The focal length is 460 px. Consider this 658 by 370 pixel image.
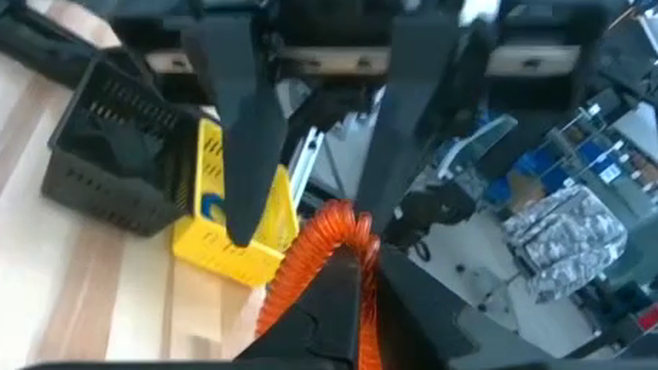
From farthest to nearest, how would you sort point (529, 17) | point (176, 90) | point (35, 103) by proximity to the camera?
point (35, 103), point (176, 90), point (529, 17)

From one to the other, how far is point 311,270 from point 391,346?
1.31 inches

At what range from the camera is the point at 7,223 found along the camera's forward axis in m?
0.30

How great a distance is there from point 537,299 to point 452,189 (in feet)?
10.06

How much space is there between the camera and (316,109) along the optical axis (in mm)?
525

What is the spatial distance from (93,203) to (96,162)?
4.2cm

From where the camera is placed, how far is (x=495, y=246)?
4208 mm

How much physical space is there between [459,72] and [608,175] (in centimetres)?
458.8

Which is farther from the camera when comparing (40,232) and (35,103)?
(35,103)

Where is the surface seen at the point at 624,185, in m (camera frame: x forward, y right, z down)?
(3.948, 2.524, 0.001)

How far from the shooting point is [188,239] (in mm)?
376

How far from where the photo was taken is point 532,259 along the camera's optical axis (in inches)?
133.13

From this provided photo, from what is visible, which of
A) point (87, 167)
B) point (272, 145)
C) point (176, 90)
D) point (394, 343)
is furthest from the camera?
point (87, 167)

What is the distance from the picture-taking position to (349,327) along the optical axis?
0.220 feet

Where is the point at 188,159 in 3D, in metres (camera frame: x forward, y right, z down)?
(0.426, -0.130, -0.024)

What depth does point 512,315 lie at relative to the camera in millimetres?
3581

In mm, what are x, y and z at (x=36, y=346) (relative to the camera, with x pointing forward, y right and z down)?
(263, -168, 93)

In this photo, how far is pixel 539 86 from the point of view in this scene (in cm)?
17.5

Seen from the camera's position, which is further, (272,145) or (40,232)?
(40,232)

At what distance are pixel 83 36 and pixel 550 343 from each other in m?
3.70

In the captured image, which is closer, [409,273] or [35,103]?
[409,273]

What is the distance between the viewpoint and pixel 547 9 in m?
0.15

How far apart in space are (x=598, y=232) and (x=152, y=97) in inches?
133.39
